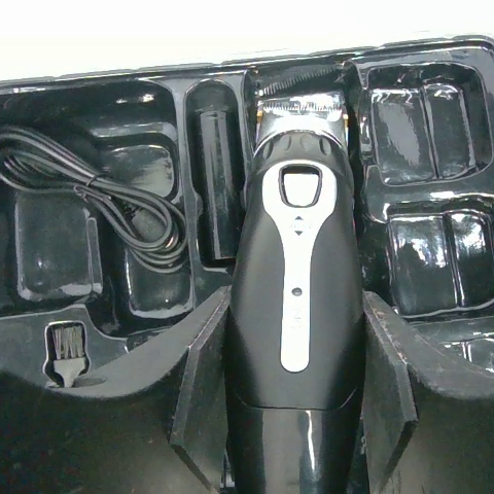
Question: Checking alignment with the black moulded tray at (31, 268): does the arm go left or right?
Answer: left

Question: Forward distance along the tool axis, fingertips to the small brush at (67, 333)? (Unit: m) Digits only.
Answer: 0.008

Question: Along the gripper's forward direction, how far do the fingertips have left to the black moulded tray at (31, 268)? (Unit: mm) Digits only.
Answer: 52

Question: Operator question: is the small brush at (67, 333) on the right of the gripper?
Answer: No.

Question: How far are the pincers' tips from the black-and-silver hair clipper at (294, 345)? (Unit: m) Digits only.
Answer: 0.040

